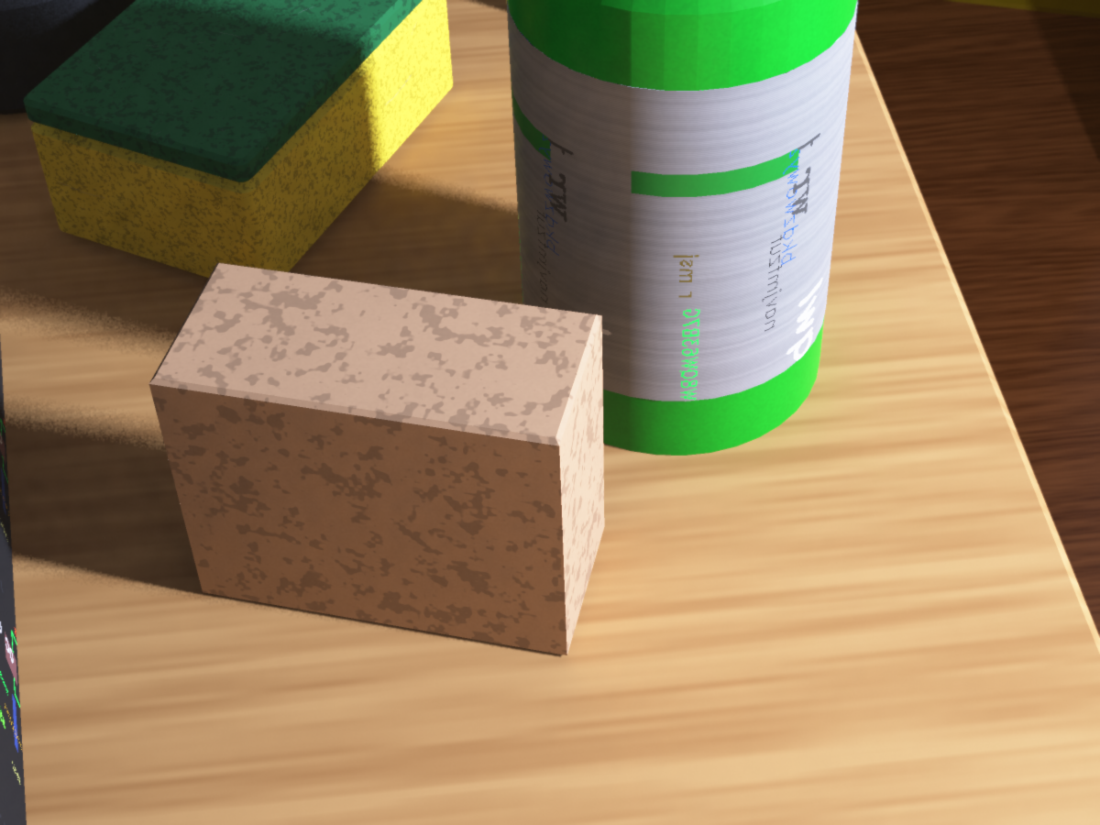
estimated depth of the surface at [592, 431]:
31.1 cm
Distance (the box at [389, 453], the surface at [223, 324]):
3.7 cm
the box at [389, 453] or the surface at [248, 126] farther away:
the surface at [248, 126]
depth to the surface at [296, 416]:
29.2 cm
